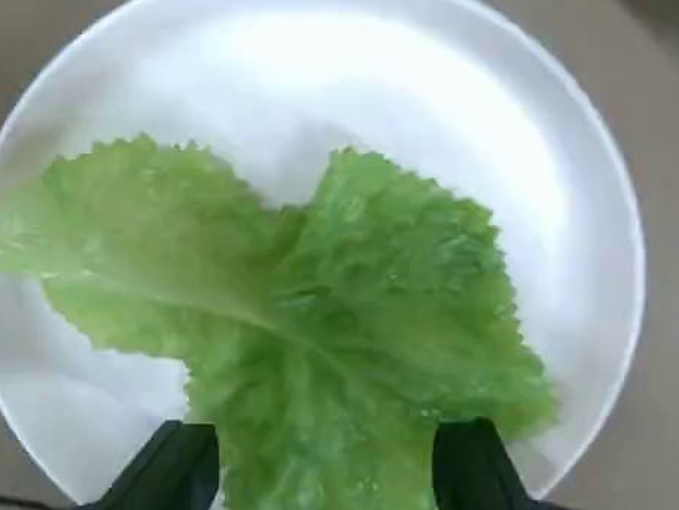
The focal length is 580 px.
> Length of the straight line joining the surface at (x=238, y=290) and the surface at (x=541, y=304)?
The segment joining the surface at (x=238, y=290) and the surface at (x=541, y=304) has a length of 9.0 centimeters.
> Estimate the camera's range to the surface at (x=8, y=398).
Along the camera's viewing axis, the surface at (x=8, y=398) is 16.5 centimeters out.
> What distance separates the surface at (x=621, y=246) from the camera?
The distance between the camera and the surface at (x=621, y=246) comes out to 15.7 centimeters.
> What's the 3D distance the surface at (x=395, y=155) to the surface at (x=621, y=246)?
The distance separating the surface at (x=395, y=155) and the surface at (x=621, y=246) is roughly 6.8 centimeters.
> Estimate how far from the lens the surface at (x=490, y=196) is.
Relative to the camera, the surface at (x=490, y=196) sits at a depth of 16.4 centimeters.
